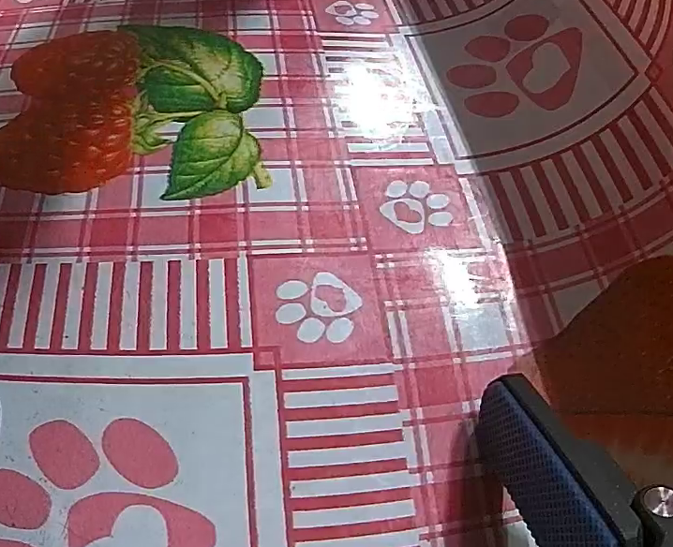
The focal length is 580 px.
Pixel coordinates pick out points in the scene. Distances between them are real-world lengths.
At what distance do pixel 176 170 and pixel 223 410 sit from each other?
67 mm

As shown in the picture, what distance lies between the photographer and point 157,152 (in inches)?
5.87

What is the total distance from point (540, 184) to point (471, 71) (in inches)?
2.01

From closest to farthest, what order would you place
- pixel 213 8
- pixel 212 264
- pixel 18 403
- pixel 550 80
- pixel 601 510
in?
pixel 601 510 < pixel 18 403 < pixel 212 264 < pixel 550 80 < pixel 213 8

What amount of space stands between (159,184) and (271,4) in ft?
0.315

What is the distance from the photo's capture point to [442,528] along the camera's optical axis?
0.345 ft

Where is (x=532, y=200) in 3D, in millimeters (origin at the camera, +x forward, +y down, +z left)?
(148, -18, -53)

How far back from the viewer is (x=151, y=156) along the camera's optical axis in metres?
0.148

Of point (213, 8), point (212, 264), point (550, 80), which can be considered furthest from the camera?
point (213, 8)

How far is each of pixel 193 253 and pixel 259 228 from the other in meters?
0.017

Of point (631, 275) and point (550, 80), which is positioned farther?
point (550, 80)

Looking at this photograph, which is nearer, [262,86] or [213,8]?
[262,86]

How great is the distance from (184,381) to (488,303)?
0.072 meters

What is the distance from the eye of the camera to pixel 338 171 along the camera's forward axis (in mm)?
153

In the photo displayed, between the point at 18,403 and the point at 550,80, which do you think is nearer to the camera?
the point at 18,403

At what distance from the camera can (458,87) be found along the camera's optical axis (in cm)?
17.5

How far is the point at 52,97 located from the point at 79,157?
0.030 metres

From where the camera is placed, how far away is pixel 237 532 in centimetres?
10.0

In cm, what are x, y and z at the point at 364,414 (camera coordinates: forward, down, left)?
(11.7, 2.9, -0.6)

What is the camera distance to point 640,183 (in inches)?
5.13

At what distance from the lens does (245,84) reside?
0.551 ft

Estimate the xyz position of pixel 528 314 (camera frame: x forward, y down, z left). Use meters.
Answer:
(0.134, 0.010, -0.046)

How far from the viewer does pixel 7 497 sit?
9.5 cm
